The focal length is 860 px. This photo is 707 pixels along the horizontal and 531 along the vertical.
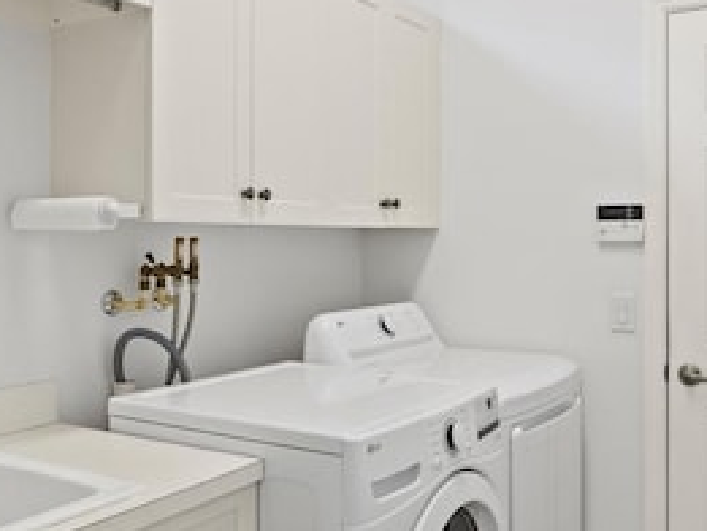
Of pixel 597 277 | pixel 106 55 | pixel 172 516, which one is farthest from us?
pixel 597 277

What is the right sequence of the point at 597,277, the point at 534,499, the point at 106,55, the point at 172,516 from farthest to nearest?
1. the point at 597,277
2. the point at 534,499
3. the point at 106,55
4. the point at 172,516

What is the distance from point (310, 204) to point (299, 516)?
994 millimetres

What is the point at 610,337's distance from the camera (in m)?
2.76

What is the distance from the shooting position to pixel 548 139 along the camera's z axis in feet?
9.39

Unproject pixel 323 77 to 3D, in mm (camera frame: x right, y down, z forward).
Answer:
(-86, -547, 2470)

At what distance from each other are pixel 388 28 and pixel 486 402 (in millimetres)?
1310

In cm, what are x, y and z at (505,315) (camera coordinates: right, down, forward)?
(52, 17, 296)

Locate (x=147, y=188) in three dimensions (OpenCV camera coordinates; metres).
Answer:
(-0.45, -0.17, 1.88)

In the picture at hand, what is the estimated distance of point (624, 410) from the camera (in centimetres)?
274

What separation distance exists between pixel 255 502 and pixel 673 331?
154cm

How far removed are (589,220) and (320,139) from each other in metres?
0.95

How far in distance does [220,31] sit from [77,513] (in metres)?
1.19

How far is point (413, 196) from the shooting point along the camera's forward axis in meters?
2.92

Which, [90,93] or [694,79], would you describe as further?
[694,79]

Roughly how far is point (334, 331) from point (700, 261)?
1132 millimetres

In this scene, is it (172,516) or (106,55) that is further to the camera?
(106,55)

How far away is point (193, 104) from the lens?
200cm

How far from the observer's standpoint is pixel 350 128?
259 centimetres

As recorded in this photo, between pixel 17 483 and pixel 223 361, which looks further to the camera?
pixel 223 361

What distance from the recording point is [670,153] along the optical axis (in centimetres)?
265

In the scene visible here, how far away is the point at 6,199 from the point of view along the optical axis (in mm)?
1955

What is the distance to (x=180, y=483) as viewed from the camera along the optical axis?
1.54 m
